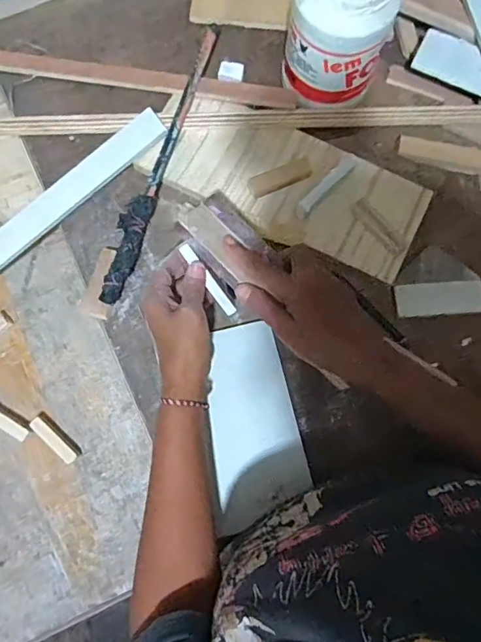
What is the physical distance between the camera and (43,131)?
20.59 inches

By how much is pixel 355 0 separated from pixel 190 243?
9.85 inches

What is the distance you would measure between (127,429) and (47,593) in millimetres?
179

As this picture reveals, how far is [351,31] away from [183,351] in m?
0.318

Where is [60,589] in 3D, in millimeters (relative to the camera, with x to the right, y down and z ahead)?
(-185, 275, 497)

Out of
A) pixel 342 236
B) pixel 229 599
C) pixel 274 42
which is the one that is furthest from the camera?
pixel 274 42

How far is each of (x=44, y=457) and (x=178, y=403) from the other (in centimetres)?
21.6

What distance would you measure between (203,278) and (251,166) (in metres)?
0.166

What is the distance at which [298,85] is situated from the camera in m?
0.520

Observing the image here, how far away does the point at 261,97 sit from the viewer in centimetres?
52.7

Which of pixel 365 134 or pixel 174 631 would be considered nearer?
pixel 174 631

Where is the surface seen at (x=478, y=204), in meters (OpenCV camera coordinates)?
(0.257, -0.126, 0.526)

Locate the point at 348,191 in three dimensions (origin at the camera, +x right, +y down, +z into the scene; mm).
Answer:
(112, -135, 503)

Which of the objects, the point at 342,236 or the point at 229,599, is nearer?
the point at 229,599

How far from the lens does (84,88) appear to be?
21.51 inches

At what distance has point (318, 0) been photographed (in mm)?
422

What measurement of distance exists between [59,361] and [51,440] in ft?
0.285

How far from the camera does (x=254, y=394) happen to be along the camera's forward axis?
0.475 metres

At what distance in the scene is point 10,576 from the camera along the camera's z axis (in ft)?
1.635

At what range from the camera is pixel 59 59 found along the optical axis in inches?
21.91

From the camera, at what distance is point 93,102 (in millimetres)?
539

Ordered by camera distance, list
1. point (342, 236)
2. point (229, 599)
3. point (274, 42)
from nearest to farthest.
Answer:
point (229, 599) < point (342, 236) < point (274, 42)

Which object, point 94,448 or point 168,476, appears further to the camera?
point 94,448
